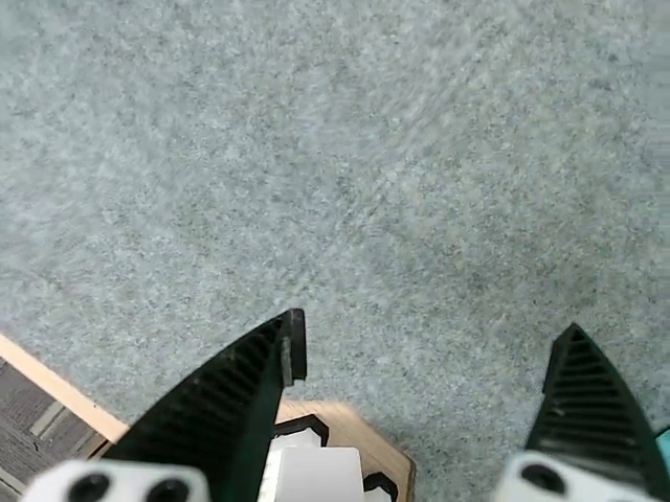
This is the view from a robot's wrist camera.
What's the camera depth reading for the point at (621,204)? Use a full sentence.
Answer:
From the lens, the point at (621,204) is about 24.4 centimeters away.
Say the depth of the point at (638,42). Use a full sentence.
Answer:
The point at (638,42) appears at a camera distance of 22.9 centimeters.
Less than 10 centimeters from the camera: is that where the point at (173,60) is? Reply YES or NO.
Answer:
NO
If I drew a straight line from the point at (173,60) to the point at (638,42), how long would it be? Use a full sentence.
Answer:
The distance of the point at (173,60) from the point at (638,42) is about 22.4 centimeters.
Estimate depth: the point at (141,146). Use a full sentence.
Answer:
Measured from the camera, the point at (141,146) is 24.0 centimeters away.
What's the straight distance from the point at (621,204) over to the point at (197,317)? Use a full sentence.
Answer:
Taking depth into account, the point at (621,204) and the point at (197,317) are 22.8 centimeters apart.
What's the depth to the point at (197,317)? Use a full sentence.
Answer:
Along the camera's viewing axis, the point at (197,317) is 25.7 centimeters out.
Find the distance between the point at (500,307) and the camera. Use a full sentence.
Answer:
The point at (500,307) appears at a camera distance of 25.5 centimeters.
